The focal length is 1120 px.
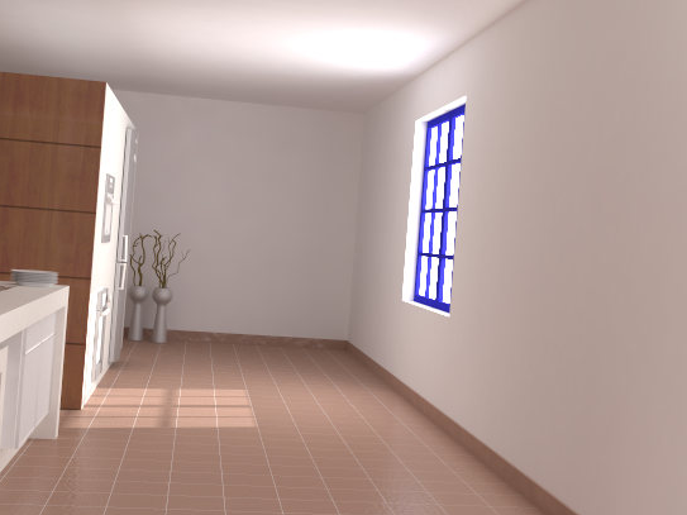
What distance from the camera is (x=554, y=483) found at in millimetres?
4916

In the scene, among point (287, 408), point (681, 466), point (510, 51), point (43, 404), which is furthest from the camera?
point (287, 408)

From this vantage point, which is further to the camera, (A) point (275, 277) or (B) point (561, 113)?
(A) point (275, 277)

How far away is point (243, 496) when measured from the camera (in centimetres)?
494

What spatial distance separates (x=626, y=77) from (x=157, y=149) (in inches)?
308

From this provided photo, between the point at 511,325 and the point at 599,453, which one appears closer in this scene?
the point at 599,453

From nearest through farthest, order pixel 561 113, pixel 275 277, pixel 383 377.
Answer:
pixel 561 113, pixel 383 377, pixel 275 277

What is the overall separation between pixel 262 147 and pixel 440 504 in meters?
7.16

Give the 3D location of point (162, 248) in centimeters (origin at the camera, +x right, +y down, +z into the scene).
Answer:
(-185, -9, 1162)

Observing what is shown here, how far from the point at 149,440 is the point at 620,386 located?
2831mm

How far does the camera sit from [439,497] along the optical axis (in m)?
5.17

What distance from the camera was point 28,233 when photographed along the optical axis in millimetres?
6856

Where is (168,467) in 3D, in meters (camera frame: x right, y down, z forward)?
(-0.83, 1.01, 5.44)

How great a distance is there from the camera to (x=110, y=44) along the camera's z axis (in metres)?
8.63

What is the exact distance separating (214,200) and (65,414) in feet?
17.0

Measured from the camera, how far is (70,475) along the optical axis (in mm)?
5144

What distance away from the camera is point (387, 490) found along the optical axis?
17.2 ft

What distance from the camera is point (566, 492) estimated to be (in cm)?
476

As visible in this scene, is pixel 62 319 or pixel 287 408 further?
pixel 287 408

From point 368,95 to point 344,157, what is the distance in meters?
1.59

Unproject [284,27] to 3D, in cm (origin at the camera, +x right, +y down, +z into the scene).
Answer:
(-38, -149, 728)

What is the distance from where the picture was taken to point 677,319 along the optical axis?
12.4 feet

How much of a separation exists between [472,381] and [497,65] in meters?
1.84
